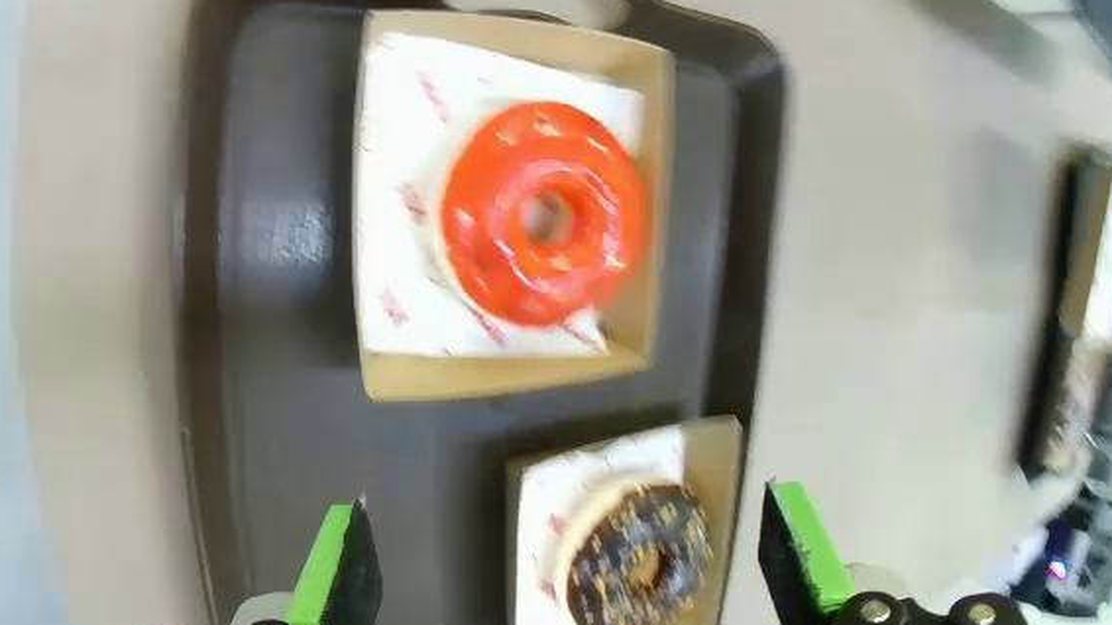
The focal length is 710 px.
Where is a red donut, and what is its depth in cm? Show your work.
Pixel: (543, 199)
Opposite edges: (465, 291), (615, 141)
Apparent span = √((615 − 465)² + (291 − 141)²) = 212 px
Actual span ≈ 8.6 cm
Distance from the camera = focal length × actual span / apparent span = 710 × 8.6 / 212 = 28.8 cm
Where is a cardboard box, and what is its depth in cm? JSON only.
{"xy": [625, 61], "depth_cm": 30.1}
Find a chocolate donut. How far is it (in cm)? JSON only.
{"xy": [639, 570], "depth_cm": 35.1}
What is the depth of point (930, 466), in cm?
55.6
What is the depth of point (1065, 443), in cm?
65.3
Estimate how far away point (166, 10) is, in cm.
22.8
